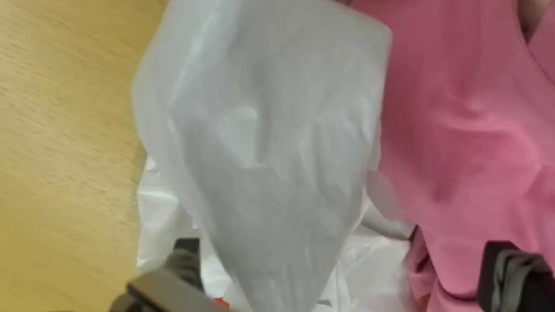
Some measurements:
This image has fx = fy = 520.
Distance to the peach cloth at <484, 125> exceeds distance to the crumpled white bag at <269, 103> by how much?
4.7 centimetres
Am I right that the surface at <220, 13> is closer to the camera than the surface at <41, 113>, or not?
Yes
How far do you reckon the crumpled white bag at <269, 103> is from the peach cloth at <484, 125>?
8.9 centimetres
Farther one, the surface at <138, 168> or the surface at <358, 27>?
The surface at <138, 168>
Could you estimate how far the surface at <541, 75> is from the camera?
16.7 centimetres
